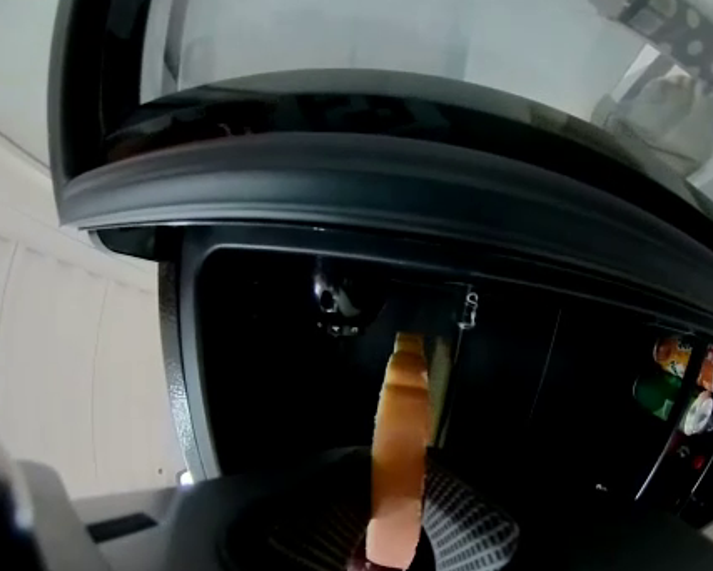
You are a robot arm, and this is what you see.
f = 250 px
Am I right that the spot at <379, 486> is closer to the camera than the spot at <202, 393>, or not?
Yes.

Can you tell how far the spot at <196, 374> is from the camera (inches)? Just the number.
5.6

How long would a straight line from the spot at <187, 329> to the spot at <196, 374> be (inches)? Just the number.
1.1

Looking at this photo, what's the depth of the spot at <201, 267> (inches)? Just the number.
5.2

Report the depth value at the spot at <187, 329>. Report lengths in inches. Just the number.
5.5

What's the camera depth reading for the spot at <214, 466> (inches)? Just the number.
5.8

